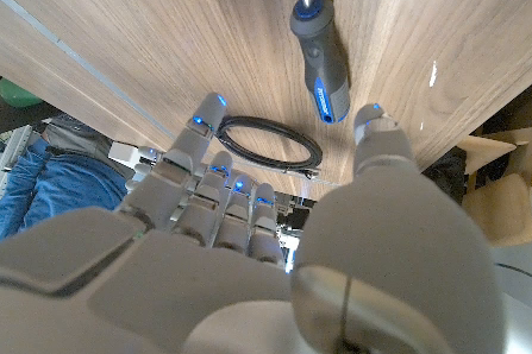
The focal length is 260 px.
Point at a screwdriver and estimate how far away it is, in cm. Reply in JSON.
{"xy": [326, 80], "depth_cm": 19.7}
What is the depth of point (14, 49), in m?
0.35
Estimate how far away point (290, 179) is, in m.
0.62
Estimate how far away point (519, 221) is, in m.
1.00
